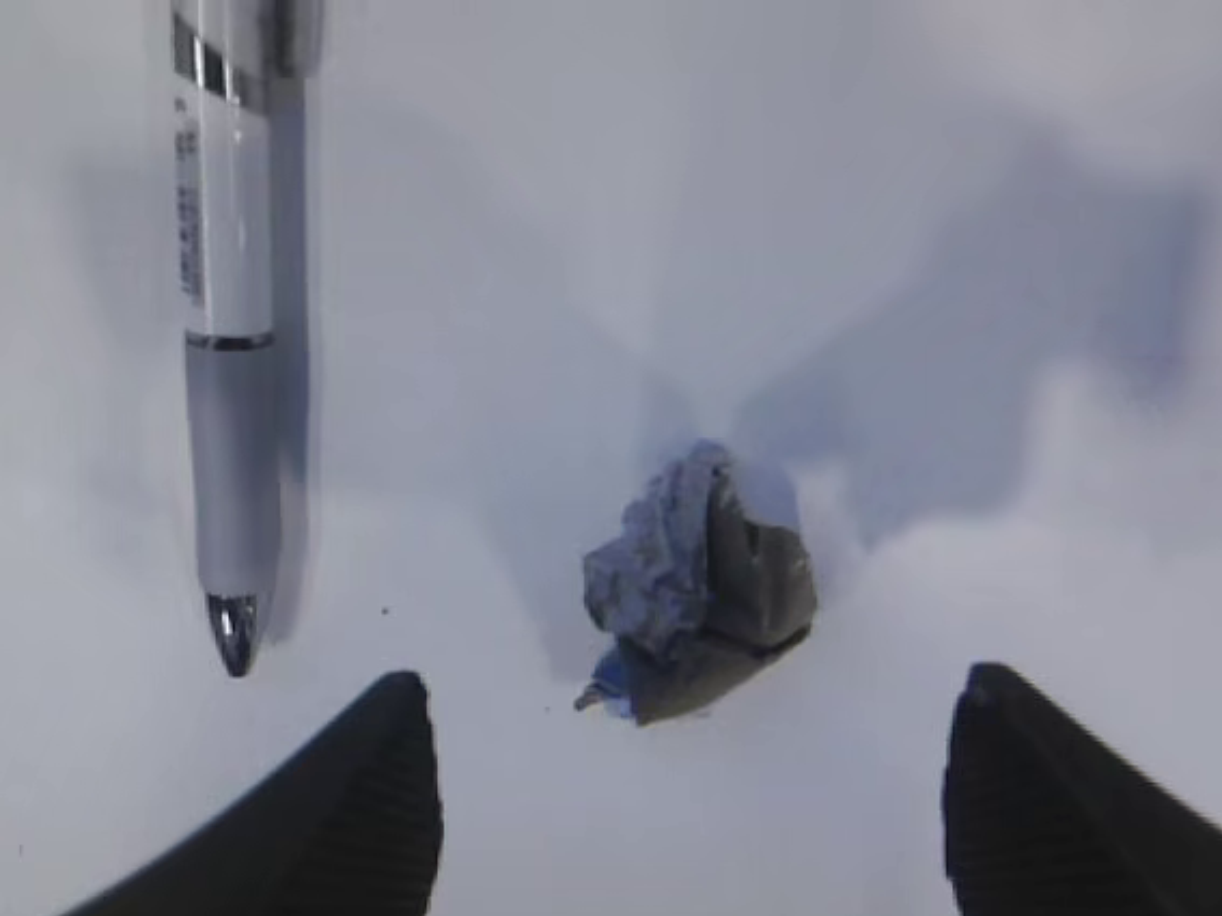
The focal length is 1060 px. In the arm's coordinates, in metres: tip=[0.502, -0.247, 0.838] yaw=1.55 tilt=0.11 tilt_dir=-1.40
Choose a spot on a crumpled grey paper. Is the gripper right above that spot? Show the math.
Crumpled grey paper: at (695, 580)
Spot straight below the gripper: (698, 598)
Error right in the image ~ -0.001 m
Error up in the image ~ 0.001 m
Image right, in the arm's axes = (cos(yaw), sin(yaw)) = (cos(1.55), sin(1.55)) = (0.021, 1.000)
Image up, in the arm's axes = (-sin(yaw), cos(yaw)) = (-1.000, 0.021)
Move = error right * image right + error up * image up = -0.001 * (0.021, 1.000) + 0.001 * (-1.000, 0.021) = (-0.001, -0.001) m
New position = tip + move = (0.502, -0.247) + (-0.001, -0.001) = (0.501, -0.248) m
Distance to move = sqrt((-0.001)**2 + (-0.001)**2) = 0.001 m
Lined up (within 0.02 m)? 0.001 < 0.02, so yes
